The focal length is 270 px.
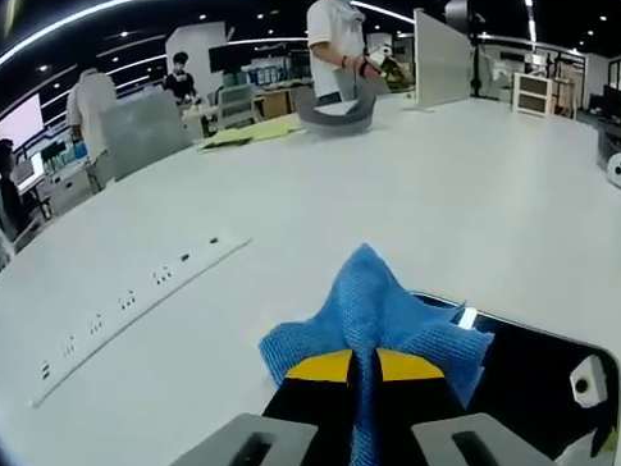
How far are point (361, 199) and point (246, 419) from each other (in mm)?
250

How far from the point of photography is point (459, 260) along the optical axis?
0.18 m

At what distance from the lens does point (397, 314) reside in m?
0.13

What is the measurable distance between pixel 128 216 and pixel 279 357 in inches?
15.23

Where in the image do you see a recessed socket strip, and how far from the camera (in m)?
(137, 304), 0.193 m

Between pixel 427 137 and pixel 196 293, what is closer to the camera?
pixel 196 293

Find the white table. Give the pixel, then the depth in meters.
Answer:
[444,201], 0.253 meters

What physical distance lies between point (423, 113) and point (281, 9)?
602.0 cm

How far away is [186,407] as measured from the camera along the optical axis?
4.58 inches

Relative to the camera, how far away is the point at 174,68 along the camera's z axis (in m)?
3.01

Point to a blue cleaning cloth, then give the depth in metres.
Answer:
(374,316), 0.128 metres

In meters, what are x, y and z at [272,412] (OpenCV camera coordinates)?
(-0.013, 0.050, 0.064)

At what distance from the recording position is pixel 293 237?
9.48 inches

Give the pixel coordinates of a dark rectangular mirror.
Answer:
[534, 368]

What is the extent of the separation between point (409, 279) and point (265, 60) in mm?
6499

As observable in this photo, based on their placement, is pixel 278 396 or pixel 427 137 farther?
pixel 427 137

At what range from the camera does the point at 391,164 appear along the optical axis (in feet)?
1.18

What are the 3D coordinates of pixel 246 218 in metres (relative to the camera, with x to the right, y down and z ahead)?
(-0.069, -0.016, 0.286)

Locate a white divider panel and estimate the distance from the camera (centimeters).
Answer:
(442, 58), 81.1 centimeters

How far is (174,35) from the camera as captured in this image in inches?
163.87

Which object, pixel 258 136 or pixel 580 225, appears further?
pixel 258 136

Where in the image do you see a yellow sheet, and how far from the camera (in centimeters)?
[246,135], 65.2 centimeters

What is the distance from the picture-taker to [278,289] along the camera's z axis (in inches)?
7.38
